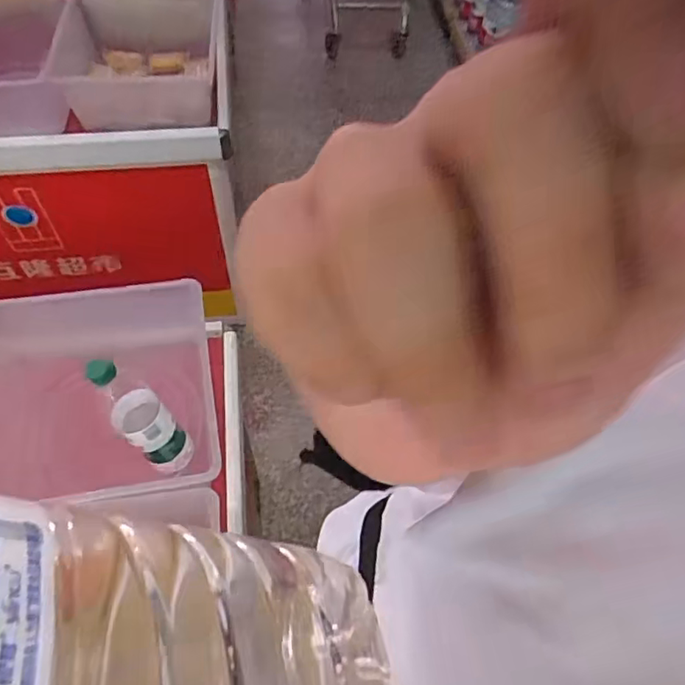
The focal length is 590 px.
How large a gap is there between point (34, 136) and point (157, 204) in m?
0.32

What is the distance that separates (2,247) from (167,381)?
794mm

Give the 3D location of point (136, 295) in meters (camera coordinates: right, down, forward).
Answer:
(-0.296, -0.067, 0.854)

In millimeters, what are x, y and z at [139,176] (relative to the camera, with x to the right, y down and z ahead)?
(-455, -372, 1330)

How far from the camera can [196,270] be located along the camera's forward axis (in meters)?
1.67

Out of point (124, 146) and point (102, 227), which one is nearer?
point (124, 146)

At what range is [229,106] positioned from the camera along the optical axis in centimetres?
133.5

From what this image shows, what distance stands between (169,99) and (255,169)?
0.956 feet

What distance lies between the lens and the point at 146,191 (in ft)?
4.55

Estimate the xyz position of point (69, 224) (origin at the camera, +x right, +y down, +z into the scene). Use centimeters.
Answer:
(-64.7, -28.0, 140.7)

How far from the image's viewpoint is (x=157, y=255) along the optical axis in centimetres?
155.5

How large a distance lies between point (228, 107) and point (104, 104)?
0.900 ft

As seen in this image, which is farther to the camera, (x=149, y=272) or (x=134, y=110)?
(x=149, y=272)

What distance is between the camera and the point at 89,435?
103.7 cm

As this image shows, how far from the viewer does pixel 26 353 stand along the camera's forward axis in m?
0.90

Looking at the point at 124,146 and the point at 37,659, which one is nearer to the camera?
the point at 37,659

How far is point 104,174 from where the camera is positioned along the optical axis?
1.30 metres

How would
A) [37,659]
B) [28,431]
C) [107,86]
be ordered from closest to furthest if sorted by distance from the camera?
[37,659], [28,431], [107,86]

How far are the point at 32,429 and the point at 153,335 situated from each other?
0.871 feet

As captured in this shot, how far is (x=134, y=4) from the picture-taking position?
132.3cm

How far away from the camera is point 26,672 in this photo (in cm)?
8.8

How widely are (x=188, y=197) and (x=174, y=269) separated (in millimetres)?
281

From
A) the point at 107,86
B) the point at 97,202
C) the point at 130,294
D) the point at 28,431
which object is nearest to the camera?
the point at 130,294
